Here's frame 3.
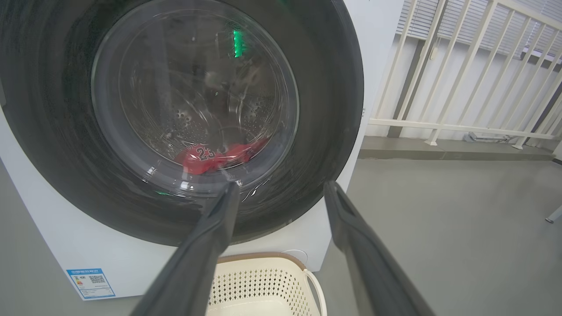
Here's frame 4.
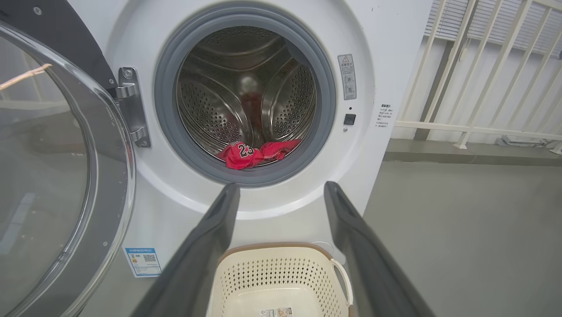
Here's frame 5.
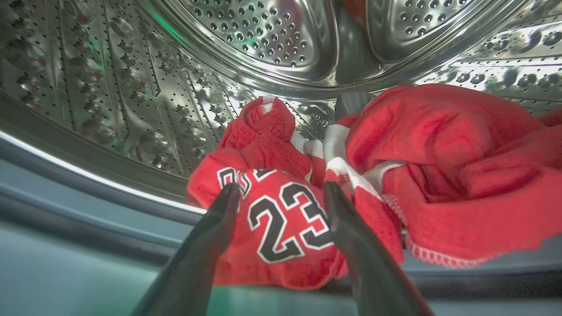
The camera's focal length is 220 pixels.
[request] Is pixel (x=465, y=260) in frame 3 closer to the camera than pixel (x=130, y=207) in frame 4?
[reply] No
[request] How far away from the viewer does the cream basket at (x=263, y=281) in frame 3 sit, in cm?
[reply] 55.7 cm
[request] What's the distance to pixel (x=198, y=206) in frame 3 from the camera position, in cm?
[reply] 40.4 cm
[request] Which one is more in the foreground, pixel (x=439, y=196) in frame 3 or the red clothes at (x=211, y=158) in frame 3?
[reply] The red clothes at (x=211, y=158) in frame 3
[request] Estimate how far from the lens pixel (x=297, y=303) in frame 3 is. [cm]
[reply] 52.3 cm
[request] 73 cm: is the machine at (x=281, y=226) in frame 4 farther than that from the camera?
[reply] No
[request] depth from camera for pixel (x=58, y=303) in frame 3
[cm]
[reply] 49.6 cm
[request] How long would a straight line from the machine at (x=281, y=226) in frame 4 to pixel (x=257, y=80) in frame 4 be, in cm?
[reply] 49.5 cm
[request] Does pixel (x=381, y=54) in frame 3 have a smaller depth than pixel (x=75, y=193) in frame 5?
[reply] No
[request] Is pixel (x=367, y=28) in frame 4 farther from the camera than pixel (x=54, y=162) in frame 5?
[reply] Yes
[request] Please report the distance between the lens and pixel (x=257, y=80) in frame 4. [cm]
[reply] 73.1 cm
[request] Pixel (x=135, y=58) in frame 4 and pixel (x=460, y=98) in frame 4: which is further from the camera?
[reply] Pixel (x=460, y=98) in frame 4
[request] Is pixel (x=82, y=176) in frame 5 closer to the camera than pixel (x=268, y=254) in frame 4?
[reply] Yes
